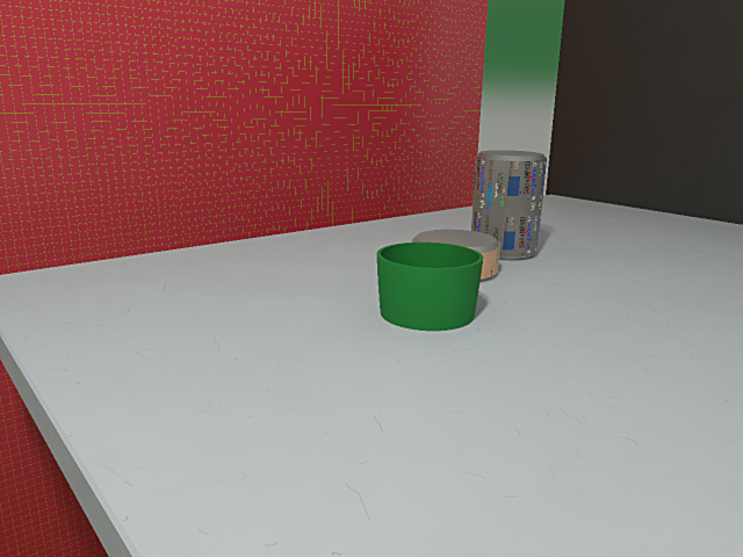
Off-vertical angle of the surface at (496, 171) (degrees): 0
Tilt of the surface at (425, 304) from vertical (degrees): 5
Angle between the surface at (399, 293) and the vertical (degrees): 5
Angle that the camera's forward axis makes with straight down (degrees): 73
